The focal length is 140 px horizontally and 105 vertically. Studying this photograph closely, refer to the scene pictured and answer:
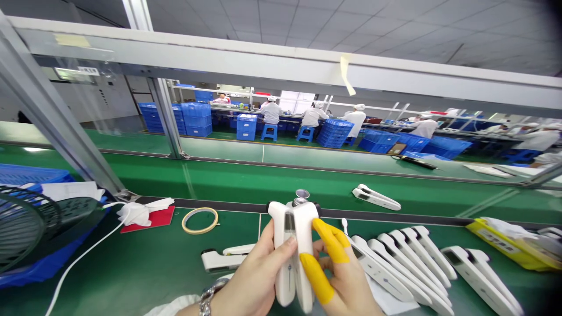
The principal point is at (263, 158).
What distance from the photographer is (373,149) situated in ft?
10.56

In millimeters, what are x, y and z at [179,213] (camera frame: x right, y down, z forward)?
(-247, 213, 404)

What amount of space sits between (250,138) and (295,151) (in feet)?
7.26

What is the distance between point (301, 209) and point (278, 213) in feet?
0.14

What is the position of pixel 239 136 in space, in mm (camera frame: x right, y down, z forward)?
(-568, -692, 3225)

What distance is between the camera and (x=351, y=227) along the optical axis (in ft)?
1.28

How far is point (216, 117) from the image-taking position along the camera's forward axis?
4.49 meters

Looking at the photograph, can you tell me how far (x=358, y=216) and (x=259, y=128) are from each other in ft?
12.06

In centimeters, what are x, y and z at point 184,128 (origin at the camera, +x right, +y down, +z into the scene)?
(-182.7, -93.0, 315.0)

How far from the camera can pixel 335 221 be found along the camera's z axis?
0.43 m

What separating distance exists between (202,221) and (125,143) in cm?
91.8

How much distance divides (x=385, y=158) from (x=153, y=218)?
1.49 metres

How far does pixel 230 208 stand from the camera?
0.43 meters

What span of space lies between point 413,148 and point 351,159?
3.99m

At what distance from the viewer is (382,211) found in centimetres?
52.0

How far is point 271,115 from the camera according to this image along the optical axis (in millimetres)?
3062

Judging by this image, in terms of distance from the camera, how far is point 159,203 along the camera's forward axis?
415 mm

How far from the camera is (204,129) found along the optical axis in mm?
3198

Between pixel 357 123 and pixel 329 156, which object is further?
pixel 357 123
